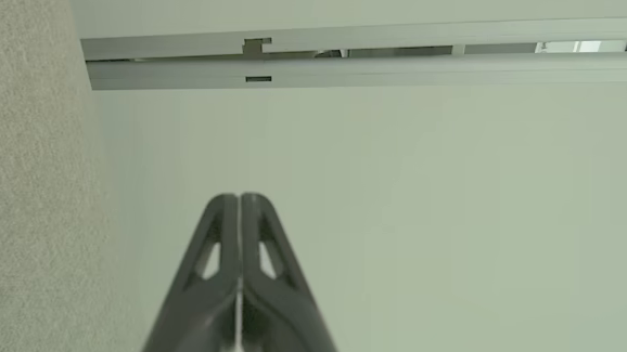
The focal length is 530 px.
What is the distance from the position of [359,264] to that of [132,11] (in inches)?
21.43

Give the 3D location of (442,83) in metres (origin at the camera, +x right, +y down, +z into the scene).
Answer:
(0.170, -0.124, 0.737)

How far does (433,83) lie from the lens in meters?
0.736

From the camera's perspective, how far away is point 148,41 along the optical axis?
660mm

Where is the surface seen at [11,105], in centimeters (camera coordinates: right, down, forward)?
(-15.8, -3.8, 25.9)

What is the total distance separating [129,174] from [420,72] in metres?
0.438

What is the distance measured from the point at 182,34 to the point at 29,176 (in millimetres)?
422

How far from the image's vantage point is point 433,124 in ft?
2.526

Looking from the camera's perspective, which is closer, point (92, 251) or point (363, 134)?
point (92, 251)

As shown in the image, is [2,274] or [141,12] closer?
[2,274]

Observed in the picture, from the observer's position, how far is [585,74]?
0.748m

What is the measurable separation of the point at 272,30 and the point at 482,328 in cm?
70.0

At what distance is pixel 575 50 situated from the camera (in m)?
0.736

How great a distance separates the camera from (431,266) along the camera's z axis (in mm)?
933

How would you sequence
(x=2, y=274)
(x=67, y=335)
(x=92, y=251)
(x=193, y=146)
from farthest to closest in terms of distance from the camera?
1. (x=193, y=146)
2. (x=92, y=251)
3. (x=67, y=335)
4. (x=2, y=274)

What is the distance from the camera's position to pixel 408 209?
855 millimetres

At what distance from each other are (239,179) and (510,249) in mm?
465

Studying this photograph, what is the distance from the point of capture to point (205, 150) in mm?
762

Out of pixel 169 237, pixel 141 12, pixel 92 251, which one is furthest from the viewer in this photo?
pixel 169 237

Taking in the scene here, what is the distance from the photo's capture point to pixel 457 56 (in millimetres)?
723

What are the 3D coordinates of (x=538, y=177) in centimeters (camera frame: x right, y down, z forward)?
(33.0, 0.0, 84.1)

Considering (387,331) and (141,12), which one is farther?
(387,331)

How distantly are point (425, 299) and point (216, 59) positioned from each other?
0.574m
